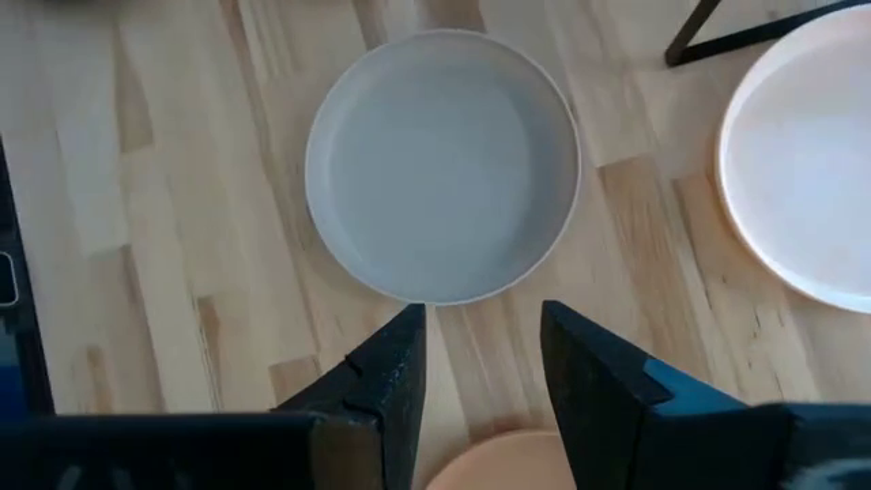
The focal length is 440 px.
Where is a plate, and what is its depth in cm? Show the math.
Pixel: (442, 155)
Opposite edges: (311, 210), (573, 126)
Apparent size = sqrt((573 - 311)^2 + (210 - 126)^2) = 275 px
Physical size: about 18.9 cm
Depth = focal length * physical size / apparent size = 440 * 18.9 / 275 = 30.2 cm
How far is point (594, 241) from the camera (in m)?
0.300
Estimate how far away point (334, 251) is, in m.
0.305
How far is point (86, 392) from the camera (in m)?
0.343
